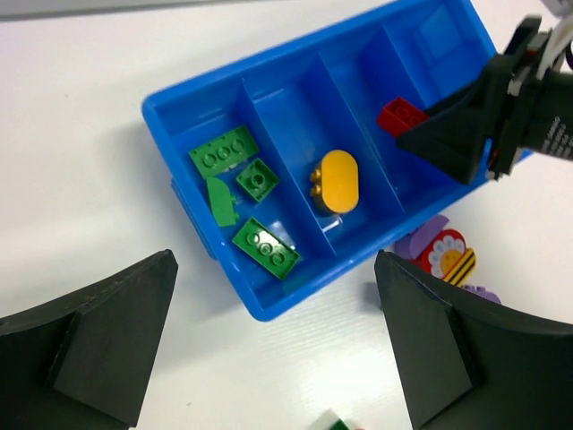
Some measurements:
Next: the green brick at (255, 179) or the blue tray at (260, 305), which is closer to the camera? the blue tray
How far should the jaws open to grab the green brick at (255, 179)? 35 mm
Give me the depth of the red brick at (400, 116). 337 mm
